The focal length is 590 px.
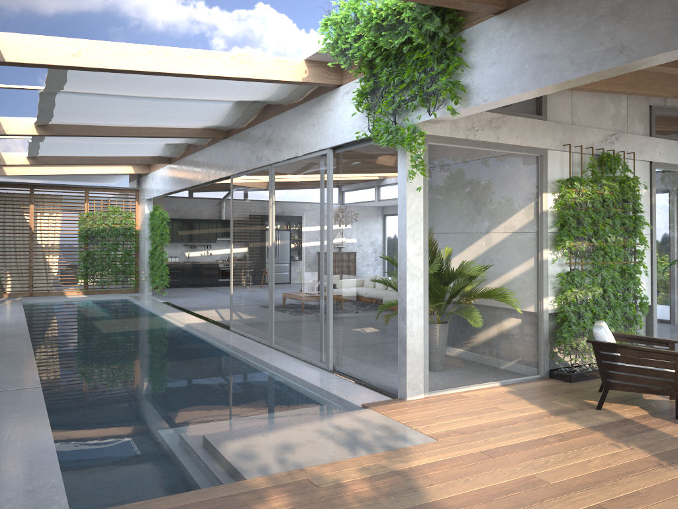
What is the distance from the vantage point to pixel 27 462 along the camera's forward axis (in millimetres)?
4187

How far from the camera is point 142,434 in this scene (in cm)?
503

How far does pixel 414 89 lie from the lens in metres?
5.36

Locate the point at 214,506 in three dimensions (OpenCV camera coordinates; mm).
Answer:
(-743, 1500, 3495)

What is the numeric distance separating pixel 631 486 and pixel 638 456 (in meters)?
0.63

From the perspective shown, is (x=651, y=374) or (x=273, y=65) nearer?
(x=651, y=374)

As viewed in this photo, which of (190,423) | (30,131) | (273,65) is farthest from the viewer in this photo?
(30,131)

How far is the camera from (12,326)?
1057cm

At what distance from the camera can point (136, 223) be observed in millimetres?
17543

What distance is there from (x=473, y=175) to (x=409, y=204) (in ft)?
3.11

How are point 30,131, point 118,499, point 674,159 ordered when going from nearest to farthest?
point 118,499 → point 674,159 → point 30,131

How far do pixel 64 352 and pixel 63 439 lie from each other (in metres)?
4.12

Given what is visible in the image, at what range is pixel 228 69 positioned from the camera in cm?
619

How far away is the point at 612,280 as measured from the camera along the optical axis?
7.11m

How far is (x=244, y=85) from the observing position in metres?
7.18

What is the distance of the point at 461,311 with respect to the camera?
622cm

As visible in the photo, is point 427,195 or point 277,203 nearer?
point 427,195

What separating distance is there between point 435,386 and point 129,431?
298 cm

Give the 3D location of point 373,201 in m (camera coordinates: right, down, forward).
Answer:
(0.38, -0.58, 6.47)

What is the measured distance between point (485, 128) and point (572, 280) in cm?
210

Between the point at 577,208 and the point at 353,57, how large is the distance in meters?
3.16

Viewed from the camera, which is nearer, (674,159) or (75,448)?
(75,448)

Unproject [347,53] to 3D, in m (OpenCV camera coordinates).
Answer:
(0.09, -1.99, 5.81)
